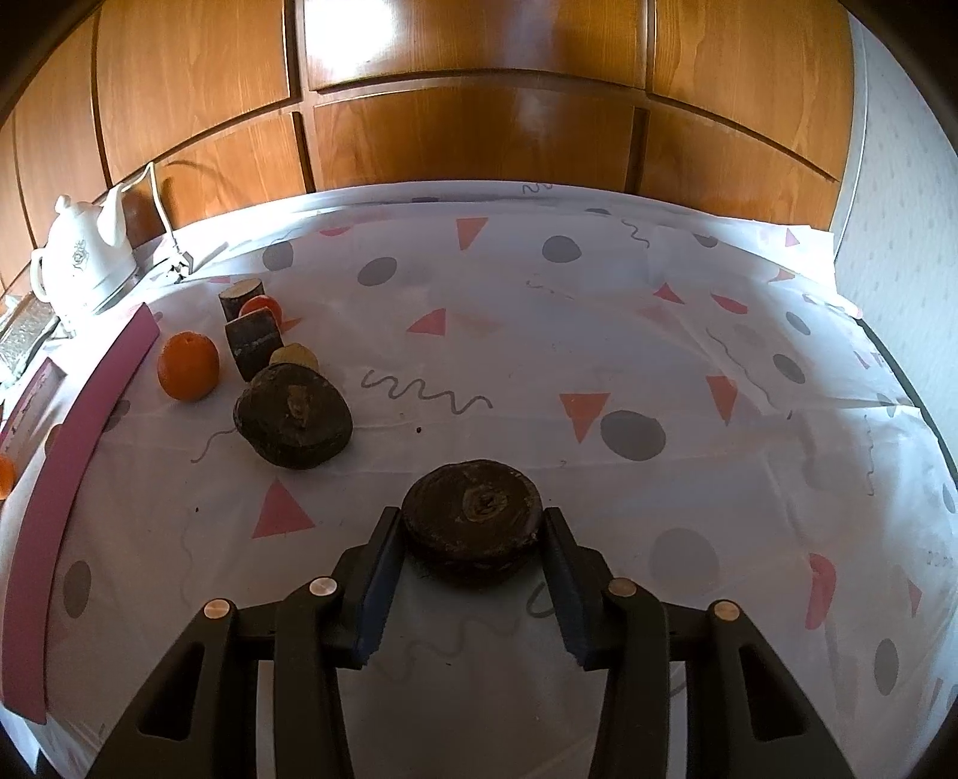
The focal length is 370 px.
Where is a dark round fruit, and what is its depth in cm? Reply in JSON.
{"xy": [470, 518], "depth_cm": 10.6}
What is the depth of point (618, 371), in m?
0.179
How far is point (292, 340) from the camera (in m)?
0.202
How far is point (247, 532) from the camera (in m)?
0.118
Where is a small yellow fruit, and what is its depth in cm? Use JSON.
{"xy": [294, 353], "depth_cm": 16.0}
